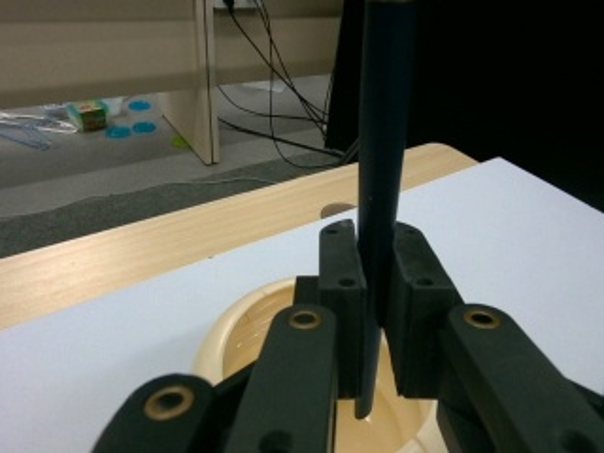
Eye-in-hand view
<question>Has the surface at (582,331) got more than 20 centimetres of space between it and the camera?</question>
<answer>Yes.</answer>
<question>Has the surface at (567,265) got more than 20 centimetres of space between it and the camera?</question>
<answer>Yes.</answer>
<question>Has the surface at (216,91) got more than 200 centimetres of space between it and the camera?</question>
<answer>No.</answer>
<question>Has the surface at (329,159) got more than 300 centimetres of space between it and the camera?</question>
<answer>No.</answer>
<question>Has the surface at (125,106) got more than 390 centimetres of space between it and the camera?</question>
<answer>No.</answer>
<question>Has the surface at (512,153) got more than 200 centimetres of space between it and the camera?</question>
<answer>No.</answer>
